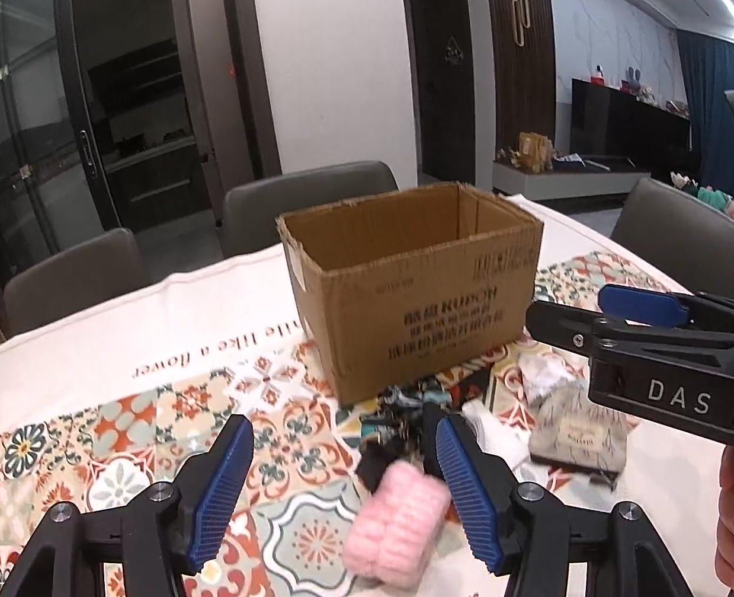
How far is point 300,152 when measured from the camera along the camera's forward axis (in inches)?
53.25

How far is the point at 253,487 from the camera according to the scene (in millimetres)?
276

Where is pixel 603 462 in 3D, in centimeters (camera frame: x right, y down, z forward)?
(21.7, 14.0, 25.3)

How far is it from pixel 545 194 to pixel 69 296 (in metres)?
2.741

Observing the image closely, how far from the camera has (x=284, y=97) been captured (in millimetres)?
1215

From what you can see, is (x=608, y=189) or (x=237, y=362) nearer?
(x=237, y=362)

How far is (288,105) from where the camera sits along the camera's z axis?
1236 mm

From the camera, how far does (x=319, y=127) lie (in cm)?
132.8

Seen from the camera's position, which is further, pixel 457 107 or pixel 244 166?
pixel 457 107

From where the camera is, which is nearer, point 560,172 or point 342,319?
point 342,319

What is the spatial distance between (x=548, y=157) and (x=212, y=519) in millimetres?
2869

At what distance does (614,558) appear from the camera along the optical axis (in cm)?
4.9

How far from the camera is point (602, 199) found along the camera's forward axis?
265.8 cm

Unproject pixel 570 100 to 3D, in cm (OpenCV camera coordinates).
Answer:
(176.5, -173.5, 245.3)

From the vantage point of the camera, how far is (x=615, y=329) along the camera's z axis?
104 millimetres

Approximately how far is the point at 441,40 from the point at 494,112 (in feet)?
3.370

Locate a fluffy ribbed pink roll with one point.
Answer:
(397, 524)

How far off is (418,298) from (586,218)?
9.821 feet
